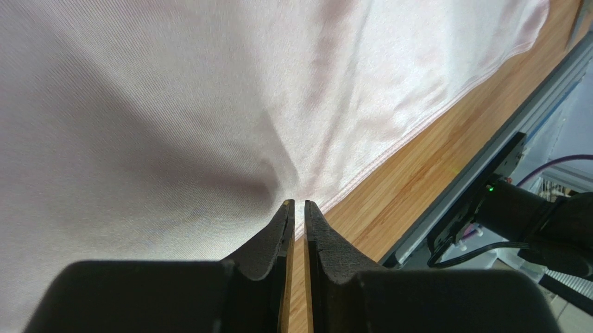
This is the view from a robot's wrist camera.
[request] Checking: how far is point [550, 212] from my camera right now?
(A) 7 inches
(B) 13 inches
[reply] B
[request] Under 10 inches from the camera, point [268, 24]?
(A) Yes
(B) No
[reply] A
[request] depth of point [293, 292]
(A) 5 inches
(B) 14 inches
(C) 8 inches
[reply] C
